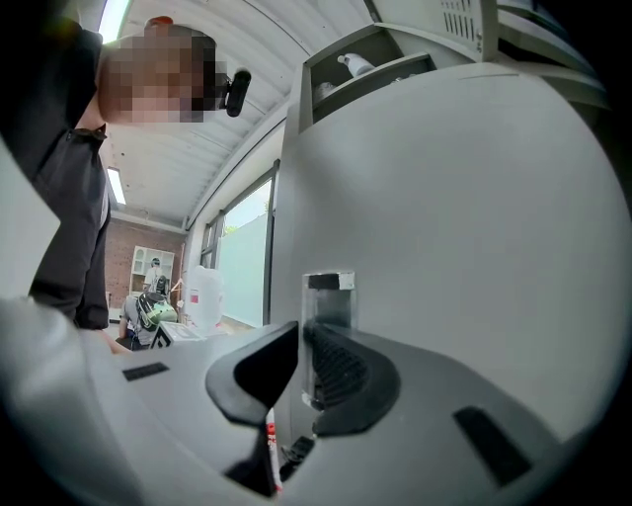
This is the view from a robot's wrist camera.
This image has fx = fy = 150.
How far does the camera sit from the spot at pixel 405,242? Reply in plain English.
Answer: In this image, the depth of the spot at pixel 405,242 is roughly 3.0 in.
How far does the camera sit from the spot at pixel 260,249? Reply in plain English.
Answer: In this image, the depth of the spot at pixel 260,249 is roughly 60.9 in.
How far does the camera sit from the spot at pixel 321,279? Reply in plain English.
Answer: In this image, the depth of the spot at pixel 321,279 is roughly 4.4 in.
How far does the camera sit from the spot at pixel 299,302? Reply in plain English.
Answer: In this image, the depth of the spot at pixel 299,302 is roughly 4.8 in.
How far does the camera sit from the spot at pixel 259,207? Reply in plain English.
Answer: In this image, the depth of the spot at pixel 259,207 is roughly 70.0 in.
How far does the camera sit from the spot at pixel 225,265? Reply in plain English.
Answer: In this image, the depth of the spot at pixel 225,265 is roughly 81.7 in.
